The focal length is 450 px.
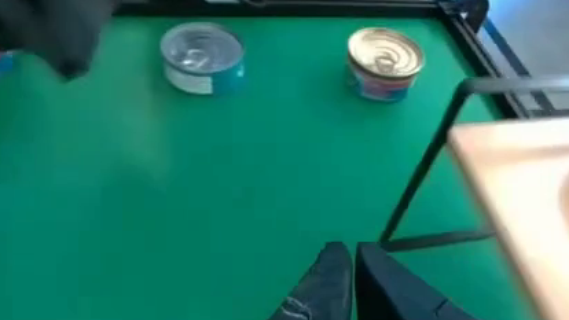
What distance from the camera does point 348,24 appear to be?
602 millimetres

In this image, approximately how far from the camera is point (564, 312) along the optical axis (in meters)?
0.19

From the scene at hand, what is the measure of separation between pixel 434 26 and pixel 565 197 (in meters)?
0.44

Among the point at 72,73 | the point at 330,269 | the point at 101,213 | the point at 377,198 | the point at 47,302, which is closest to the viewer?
the point at 330,269

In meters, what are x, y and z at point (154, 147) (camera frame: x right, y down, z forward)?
(-0.120, -0.011, 0.428)

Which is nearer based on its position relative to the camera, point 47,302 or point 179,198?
point 47,302

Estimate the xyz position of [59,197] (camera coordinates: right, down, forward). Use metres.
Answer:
(-0.185, 0.031, 0.382)

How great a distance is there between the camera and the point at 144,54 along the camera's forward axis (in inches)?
20.37

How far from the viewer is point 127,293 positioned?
332 millimetres

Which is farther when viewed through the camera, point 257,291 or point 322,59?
point 322,59

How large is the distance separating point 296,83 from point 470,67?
23.4 cm

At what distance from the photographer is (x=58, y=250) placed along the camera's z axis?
0.35m

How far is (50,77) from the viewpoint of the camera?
47.6 centimetres

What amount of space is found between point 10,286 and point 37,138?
14.7 centimetres

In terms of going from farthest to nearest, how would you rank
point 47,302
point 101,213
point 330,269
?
point 101,213, point 47,302, point 330,269

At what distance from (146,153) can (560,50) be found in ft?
8.17

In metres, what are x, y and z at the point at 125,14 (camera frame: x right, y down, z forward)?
(-0.188, -0.173, 0.559)

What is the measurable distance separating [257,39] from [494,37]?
6.911ft

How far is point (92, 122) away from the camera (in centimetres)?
44.0

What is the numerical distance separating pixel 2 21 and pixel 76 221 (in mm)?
213

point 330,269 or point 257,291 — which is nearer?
point 330,269

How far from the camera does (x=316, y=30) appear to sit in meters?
0.58

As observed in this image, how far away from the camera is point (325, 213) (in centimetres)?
39.5
